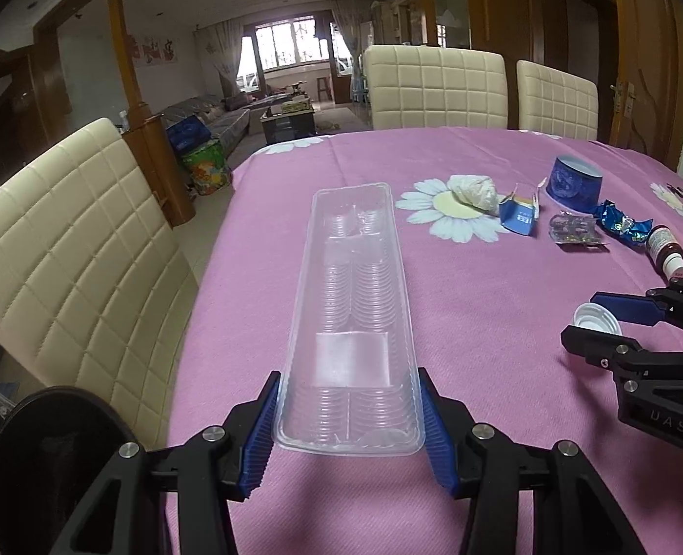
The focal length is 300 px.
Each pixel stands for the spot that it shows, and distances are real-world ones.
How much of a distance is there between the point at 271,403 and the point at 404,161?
1.307 ft

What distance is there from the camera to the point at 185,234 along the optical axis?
77.88 inches

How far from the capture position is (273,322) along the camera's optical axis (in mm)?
210

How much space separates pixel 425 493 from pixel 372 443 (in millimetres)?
50

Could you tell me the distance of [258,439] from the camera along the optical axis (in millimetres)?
77

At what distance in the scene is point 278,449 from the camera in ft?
0.457

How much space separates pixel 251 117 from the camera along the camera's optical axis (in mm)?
3928

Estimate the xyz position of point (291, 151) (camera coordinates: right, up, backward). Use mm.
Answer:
(-91, 229, -508)

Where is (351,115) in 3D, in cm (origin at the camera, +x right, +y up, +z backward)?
(14.3, 243.1, -404.1)

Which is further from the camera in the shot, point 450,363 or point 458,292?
point 458,292

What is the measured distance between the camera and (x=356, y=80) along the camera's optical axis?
4581mm

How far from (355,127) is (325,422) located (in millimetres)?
3902

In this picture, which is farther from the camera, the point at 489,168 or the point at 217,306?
the point at 489,168

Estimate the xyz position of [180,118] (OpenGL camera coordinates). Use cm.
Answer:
(-214.8, 216.7, -318.8)

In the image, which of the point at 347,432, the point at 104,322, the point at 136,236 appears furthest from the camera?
the point at 136,236

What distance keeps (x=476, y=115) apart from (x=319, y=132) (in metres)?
3.074

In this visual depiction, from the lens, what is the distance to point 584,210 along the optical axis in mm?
278

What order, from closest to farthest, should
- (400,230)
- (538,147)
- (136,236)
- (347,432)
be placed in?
1. (347,432)
2. (400,230)
3. (136,236)
4. (538,147)

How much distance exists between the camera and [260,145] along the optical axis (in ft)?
10.824

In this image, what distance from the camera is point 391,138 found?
507mm

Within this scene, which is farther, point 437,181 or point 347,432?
point 437,181

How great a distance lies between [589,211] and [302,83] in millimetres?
5924

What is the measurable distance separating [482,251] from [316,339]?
17.6cm
